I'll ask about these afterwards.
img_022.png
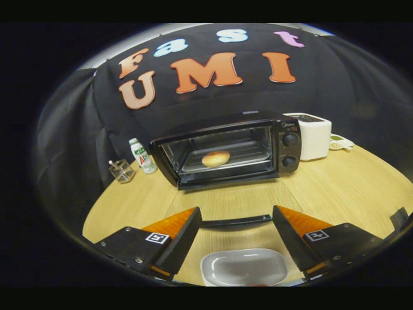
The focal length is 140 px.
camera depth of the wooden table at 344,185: 21 centimetres
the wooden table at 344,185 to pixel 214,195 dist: 34 centimetres
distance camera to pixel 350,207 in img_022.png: 16 centimetres
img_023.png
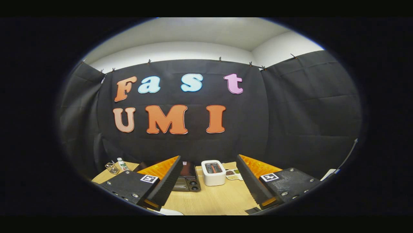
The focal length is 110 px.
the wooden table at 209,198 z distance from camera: 42 centimetres
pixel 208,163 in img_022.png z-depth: 35 centimetres
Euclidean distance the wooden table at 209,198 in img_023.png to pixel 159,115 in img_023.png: 81 centimetres
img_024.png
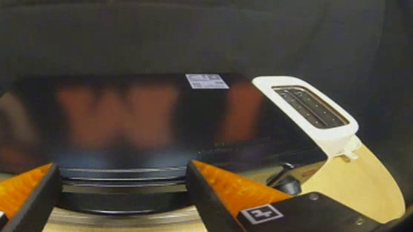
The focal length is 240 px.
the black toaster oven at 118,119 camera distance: 24 centimetres
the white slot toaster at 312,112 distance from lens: 41 centimetres
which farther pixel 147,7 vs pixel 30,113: pixel 147,7
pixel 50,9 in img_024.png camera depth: 47 centimetres
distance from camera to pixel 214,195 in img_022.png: 35 centimetres
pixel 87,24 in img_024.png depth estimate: 53 centimetres
